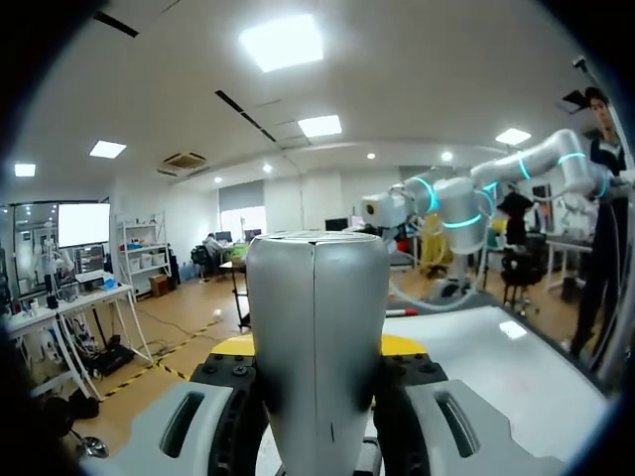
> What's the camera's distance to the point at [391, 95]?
79.3 inches
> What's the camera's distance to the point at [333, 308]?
2.5 inches
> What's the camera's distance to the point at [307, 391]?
2.6 inches
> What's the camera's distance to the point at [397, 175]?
176.0 inches
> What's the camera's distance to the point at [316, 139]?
134.1 inches
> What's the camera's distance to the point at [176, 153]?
108.3 inches
